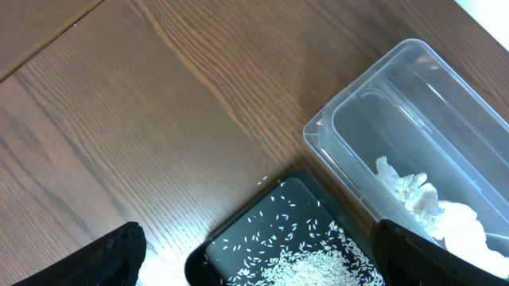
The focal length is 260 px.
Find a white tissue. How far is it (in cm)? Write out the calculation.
Location: (446, 218)
Endpoints: (429, 233), (455, 202)
Size in pixels = √((455 - 429)² + (233 - 202)²) = 40 px
Real size ≈ 4.9 cm
Distance from the camera = focal length × real size / size in pixels = 260 × 4.9 / 40 = 31.9 cm
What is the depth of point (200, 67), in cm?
36.8
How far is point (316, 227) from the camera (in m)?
0.335
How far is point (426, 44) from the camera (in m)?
0.365
